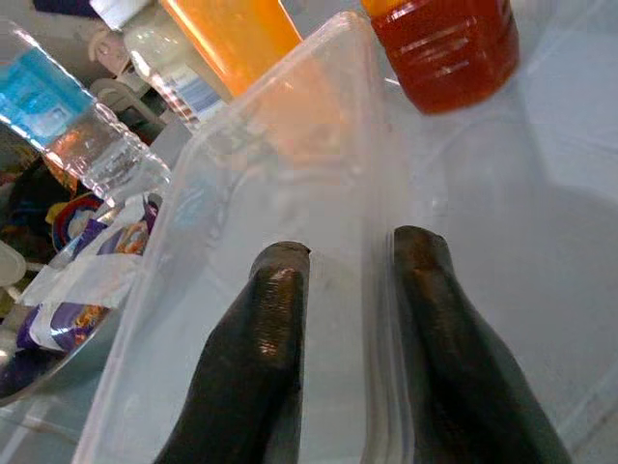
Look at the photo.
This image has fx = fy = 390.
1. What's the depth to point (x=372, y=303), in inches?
3.8 in.
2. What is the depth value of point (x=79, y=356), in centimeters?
22.0 cm.
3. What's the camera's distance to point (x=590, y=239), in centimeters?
12.7 cm.
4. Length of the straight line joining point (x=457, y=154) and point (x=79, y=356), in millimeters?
233 mm.
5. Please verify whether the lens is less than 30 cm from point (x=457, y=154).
Yes.
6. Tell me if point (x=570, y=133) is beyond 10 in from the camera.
No.
